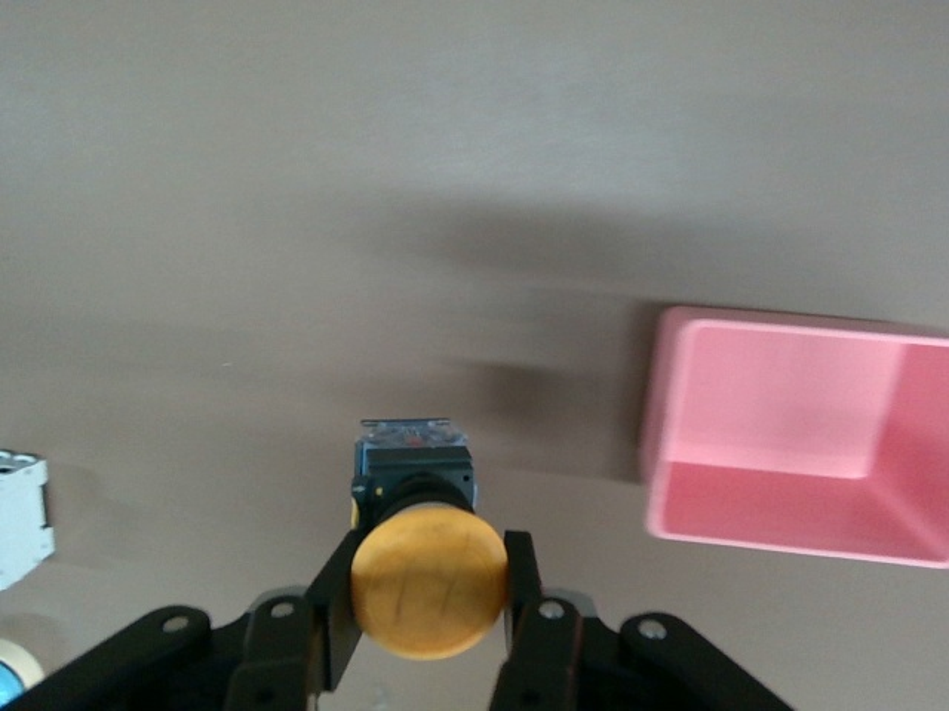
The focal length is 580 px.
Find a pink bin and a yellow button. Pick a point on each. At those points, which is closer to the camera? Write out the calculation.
Pink bin: at (795, 437), depth ≈ 32.6 cm
Yellow button: at (430, 569), depth ≈ 13.3 cm
Depths: 13.3 < 32.6
Closer: yellow button
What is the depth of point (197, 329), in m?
0.340
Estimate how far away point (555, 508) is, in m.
0.352
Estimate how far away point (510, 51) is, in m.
0.283
